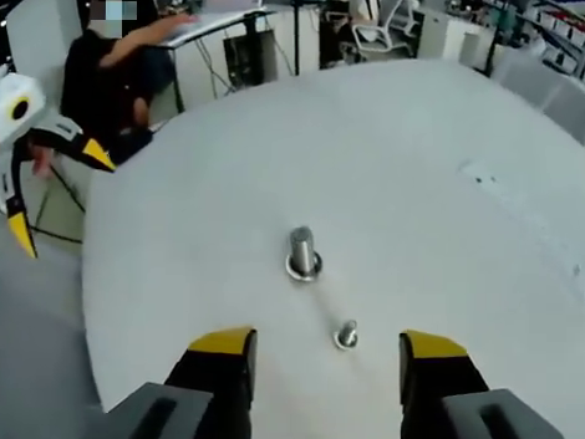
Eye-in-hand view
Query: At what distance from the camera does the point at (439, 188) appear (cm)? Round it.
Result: 32 centimetres
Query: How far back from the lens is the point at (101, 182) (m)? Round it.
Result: 0.40 metres
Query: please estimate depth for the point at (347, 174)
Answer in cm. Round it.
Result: 35 centimetres
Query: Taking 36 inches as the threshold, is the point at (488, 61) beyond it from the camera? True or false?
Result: true
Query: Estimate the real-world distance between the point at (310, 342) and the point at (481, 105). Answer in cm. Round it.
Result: 66 centimetres
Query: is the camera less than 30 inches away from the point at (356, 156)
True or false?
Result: true
